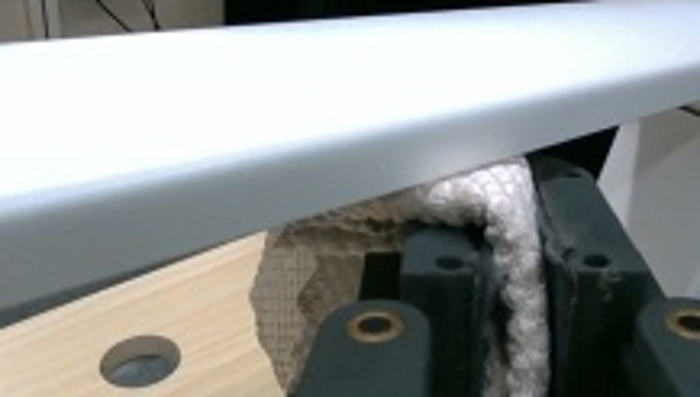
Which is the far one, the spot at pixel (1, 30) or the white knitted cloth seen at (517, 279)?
The spot at pixel (1, 30).

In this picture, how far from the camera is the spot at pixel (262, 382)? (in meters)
0.471 m.

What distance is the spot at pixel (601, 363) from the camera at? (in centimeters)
7.8 cm.

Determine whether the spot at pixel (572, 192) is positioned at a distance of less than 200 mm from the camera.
Yes.

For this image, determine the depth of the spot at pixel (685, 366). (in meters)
0.061 m.

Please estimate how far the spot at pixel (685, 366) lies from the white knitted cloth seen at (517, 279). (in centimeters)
2.7 cm.

